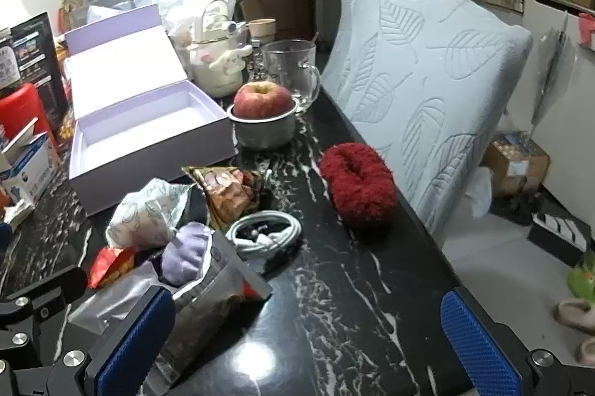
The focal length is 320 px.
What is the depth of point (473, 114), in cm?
37.3
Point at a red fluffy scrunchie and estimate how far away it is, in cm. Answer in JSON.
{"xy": [363, 191], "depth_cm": 29.3}
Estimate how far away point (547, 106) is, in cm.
122.7
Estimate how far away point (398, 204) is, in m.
0.341
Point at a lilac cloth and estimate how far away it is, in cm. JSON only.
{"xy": [185, 252], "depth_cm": 25.7}
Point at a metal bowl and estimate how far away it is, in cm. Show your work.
Pixel: (255, 134)
Opposite edges: (235, 129), (295, 122)
Span in the image = sqrt((295 - 235)^2 + (129 - 122)^2) = 60 px
True span ≈ 7.8 cm
Distance from the camera = focal length * true span / span in the image = 320 * 7.8 / 60 = 41.6 cm
